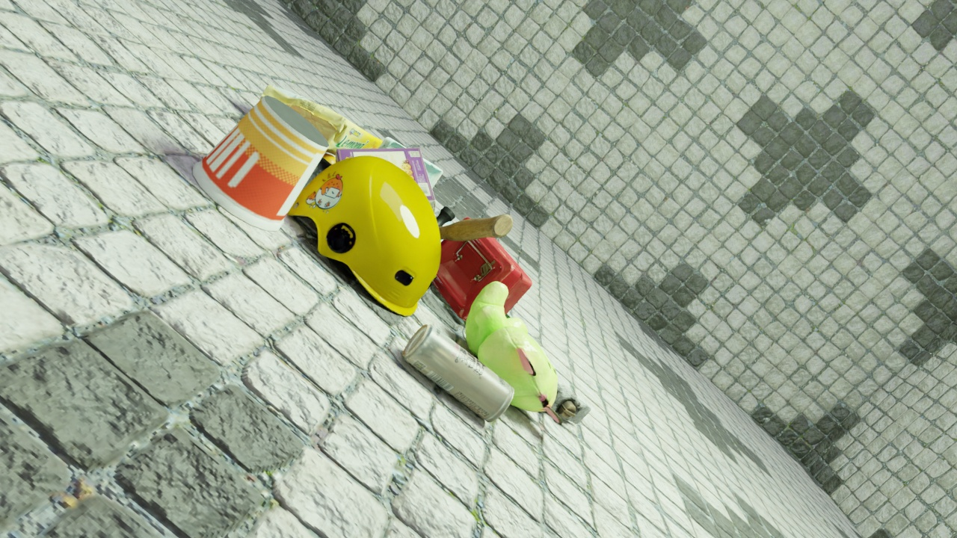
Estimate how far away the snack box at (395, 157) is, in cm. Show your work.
Edge pixels: (336, 151), (435, 198)
Physical size ≈ 18.2 cm
Size in pixels = √((435 − 336)² + (198 − 151)²) = 110 px
Focal length ≈ 690 px
Depth = focal length × physical size / size in pixels = 690 × 18.2 / 110 = 114.2 cm
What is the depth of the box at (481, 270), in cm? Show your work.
Edge pixels: (433, 282), (532, 282)
Physical size ≈ 16.5 cm
Size in pixels = 532 − 433 = 99 px
Depth = focal length × physical size / size in pixels = 690 × 16.5 / 99 = 115.0 cm
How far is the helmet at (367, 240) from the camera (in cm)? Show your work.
Edge pixels: (316, 175), (435, 277)
Physical size ≈ 22.0 cm
Size in pixels = √((435 − 316)² + (277 − 175)²) = 157 px
Depth = focal length × physical size / size in pixels = 690 × 22.0 / 157 = 96.7 cm
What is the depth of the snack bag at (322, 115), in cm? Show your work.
Edge pixels: (267, 86), (372, 148)
Physical size ≈ 22.1 cm
Size in pixels = √((372 − 267)² + (148 − 86)²) = 122 px
Depth = focal length × physical size / size in pixels = 690 × 22.1 / 122 = 125.0 cm
